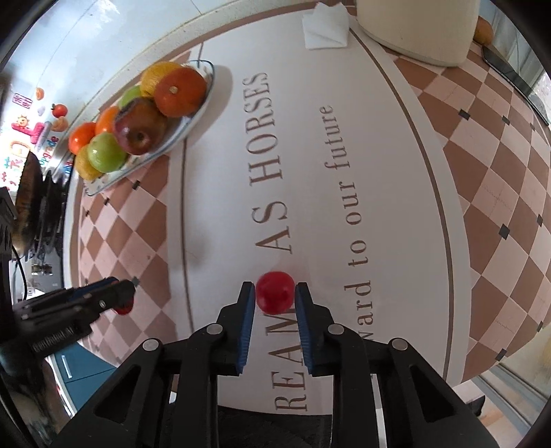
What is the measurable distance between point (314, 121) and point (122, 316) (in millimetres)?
316

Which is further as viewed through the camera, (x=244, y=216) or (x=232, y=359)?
(x=244, y=216)

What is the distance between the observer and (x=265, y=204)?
6.70 inches

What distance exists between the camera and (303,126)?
0.169 metres

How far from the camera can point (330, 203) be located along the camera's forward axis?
0.155 meters

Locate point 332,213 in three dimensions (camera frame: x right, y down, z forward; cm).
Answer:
(4.3, -1.5, 15.4)

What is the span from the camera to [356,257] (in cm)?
14.5

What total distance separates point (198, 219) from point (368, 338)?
0.176 m

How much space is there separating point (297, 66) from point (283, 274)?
21.6cm

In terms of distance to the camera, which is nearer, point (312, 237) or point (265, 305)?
point (265, 305)

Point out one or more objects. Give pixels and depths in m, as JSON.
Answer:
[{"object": "desk", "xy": [378, 172], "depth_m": 0.146}]

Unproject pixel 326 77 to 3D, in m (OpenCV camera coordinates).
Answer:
(0.054, -0.160, 0.169)

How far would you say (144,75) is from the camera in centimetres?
16.5

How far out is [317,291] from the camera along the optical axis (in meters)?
0.150

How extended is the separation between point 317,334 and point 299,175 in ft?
0.408

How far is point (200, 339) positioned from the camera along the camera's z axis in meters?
0.067

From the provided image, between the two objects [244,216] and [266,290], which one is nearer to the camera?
[266,290]

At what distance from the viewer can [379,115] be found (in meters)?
0.150
